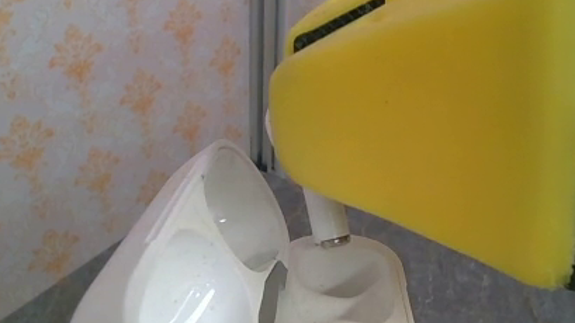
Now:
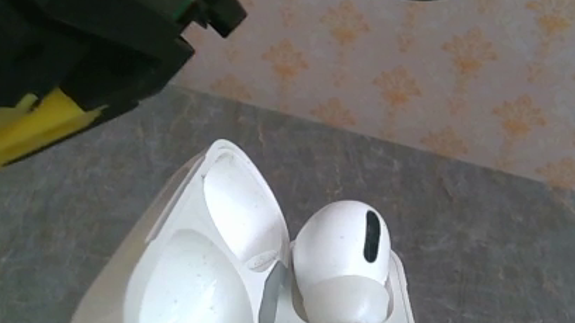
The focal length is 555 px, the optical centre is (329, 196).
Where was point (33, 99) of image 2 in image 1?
moved
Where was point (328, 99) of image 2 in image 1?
hidden
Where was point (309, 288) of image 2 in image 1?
moved
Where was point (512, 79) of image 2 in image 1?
out of view
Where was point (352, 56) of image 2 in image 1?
hidden
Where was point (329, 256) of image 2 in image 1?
moved
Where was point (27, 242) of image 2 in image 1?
hidden
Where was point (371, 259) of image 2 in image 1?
moved
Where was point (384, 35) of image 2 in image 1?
hidden
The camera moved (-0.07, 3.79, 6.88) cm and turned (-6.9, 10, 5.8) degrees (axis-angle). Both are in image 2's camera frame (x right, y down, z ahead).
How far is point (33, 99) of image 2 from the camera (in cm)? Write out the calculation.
In image 1: it moved, so can't triangulate
Depth ≈ 9.7 cm
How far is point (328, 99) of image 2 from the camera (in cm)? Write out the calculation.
In image 1: hidden, so can't triangulate
Depth ≈ 68.6 cm
